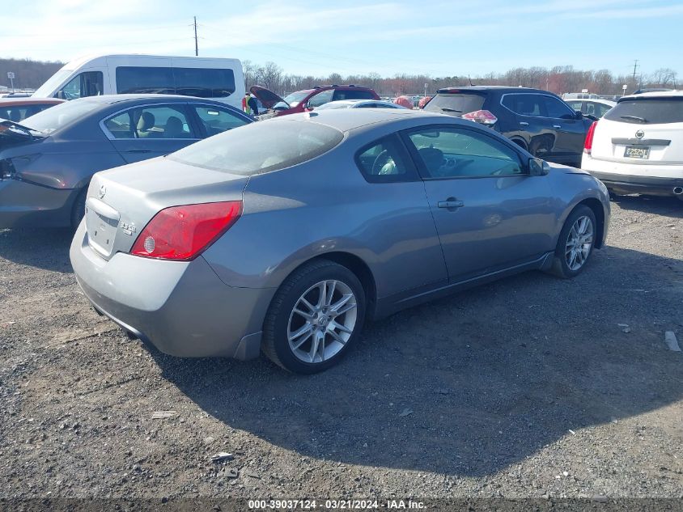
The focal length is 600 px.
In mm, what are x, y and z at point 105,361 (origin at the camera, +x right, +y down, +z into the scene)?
(-1482, 661, 3759)

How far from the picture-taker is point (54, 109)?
692cm

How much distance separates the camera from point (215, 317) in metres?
3.15

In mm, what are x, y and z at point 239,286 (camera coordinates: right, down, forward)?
(-541, 162, 3160)

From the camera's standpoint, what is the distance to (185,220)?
3.13 meters

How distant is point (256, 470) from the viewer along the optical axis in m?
2.78

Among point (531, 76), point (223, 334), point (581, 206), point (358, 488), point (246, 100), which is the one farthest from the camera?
point (531, 76)

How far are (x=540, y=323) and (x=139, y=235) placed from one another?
2.92m

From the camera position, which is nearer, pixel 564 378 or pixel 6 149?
pixel 564 378

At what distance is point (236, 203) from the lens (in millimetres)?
3246

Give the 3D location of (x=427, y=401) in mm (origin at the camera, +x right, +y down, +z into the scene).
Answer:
(485, 821, 3371)

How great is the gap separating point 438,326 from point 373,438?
153 cm

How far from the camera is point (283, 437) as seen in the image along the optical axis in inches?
119

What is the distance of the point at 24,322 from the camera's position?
4.29 meters

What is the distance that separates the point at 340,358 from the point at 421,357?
21.7 inches

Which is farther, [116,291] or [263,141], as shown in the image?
[263,141]

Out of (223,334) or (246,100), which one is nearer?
(223,334)

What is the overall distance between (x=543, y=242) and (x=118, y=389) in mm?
3495

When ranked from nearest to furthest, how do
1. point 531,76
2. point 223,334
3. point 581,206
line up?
1. point 223,334
2. point 581,206
3. point 531,76

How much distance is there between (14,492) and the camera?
8.52 ft

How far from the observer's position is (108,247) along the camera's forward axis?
136 inches

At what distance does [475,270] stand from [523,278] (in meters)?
1.14

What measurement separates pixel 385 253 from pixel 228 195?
3.59ft
